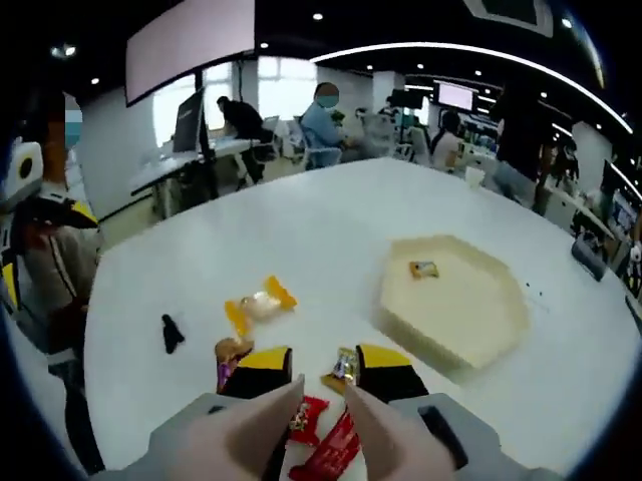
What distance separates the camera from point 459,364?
0.490ft

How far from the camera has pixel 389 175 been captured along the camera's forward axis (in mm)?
669

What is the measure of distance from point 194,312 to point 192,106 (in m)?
0.704

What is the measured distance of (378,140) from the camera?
2143 millimetres

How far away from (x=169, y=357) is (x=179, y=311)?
0.221ft

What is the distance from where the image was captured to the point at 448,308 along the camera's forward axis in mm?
215

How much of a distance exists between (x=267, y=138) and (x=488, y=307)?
8.087ft

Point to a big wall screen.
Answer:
(186,46)

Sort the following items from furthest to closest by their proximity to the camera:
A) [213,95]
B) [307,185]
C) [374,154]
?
[213,95], [374,154], [307,185]

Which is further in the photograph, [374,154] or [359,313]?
[374,154]

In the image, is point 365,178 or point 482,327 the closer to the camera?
point 482,327

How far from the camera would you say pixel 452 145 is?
1.668 metres

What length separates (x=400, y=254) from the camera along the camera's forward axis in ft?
0.914

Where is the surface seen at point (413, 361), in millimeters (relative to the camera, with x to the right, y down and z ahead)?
(85, 108, 170)

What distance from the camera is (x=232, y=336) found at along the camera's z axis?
193 millimetres

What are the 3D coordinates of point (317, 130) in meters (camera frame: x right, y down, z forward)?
(-0.062, -0.987, 1.589)

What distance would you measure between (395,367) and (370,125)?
266.6 centimetres

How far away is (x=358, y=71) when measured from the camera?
4.485 metres
